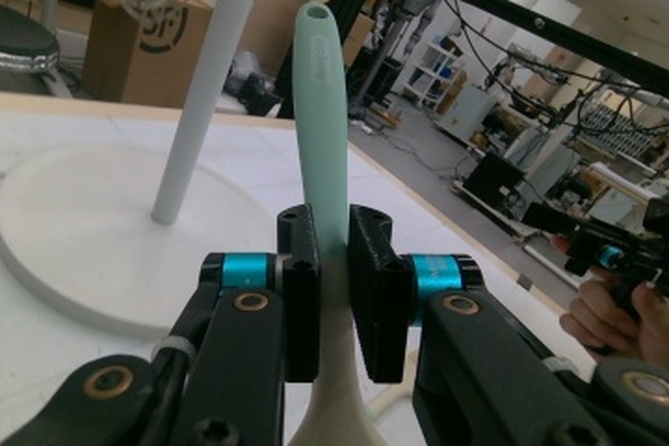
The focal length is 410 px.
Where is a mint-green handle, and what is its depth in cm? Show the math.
Position in the image: (316, 69)
Edge pixels: (298, 130), (346, 130)
Span in the image = 346 - 298 = 48 px
Physical span ≈ 1.4 cm
Distance = focal length × physical span / span in the image = 410 × 1.4 / 48 = 12.0 cm
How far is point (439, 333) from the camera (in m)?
0.07
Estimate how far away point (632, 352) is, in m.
0.35
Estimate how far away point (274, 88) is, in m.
2.71
